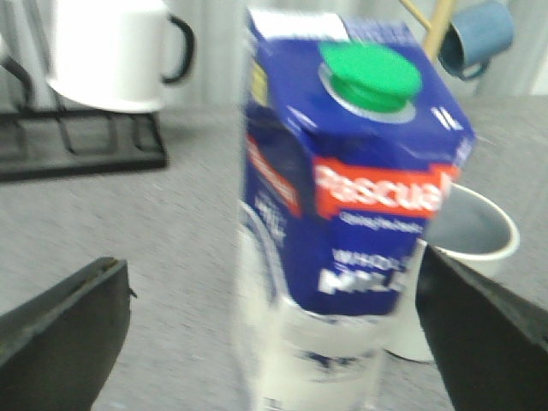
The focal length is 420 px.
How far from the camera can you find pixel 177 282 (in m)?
0.32

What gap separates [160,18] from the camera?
34.7cm

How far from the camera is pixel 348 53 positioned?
151mm

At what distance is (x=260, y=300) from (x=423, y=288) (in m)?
0.12

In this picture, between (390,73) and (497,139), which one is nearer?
(390,73)

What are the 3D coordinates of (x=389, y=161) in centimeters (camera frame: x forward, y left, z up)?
(14.6, -4.0, 0.9)

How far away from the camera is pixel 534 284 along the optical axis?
0.37 meters

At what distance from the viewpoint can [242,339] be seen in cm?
24.4

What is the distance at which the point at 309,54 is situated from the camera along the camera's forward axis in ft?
0.51

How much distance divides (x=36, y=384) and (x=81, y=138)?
45.0 centimetres

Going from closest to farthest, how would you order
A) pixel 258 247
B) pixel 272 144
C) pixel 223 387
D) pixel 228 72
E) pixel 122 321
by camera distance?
pixel 122 321 → pixel 272 144 → pixel 258 247 → pixel 223 387 → pixel 228 72

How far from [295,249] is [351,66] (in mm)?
74

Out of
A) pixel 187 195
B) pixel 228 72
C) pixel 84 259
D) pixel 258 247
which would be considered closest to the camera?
pixel 258 247

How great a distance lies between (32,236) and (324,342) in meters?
0.27

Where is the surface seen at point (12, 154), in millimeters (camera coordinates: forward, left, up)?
(429, 266, 32)

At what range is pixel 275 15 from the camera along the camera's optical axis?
172mm

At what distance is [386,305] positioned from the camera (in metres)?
0.17

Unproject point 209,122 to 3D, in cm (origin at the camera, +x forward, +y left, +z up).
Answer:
(55.9, 8.7, 8.6)

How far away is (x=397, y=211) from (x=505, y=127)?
623mm

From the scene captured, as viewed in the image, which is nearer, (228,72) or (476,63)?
(476,63)

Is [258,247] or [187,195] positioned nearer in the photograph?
[258,247]

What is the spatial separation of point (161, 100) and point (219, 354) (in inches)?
9.33

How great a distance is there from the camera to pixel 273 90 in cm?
14.8
